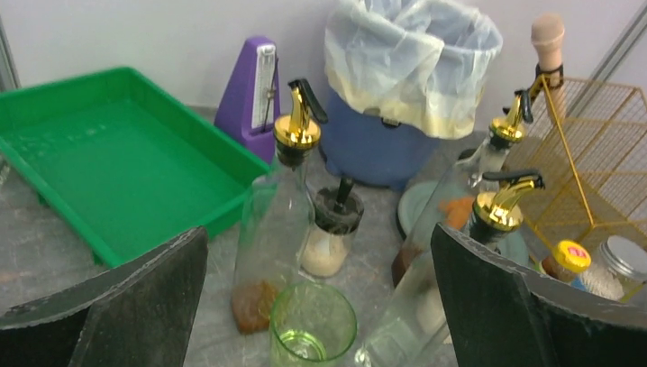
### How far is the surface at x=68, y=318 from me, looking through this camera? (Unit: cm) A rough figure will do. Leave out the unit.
7

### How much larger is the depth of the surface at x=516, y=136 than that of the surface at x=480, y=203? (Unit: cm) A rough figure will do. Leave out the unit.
10

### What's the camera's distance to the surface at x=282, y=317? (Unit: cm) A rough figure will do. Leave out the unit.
40

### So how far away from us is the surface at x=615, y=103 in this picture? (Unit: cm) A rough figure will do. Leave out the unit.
87

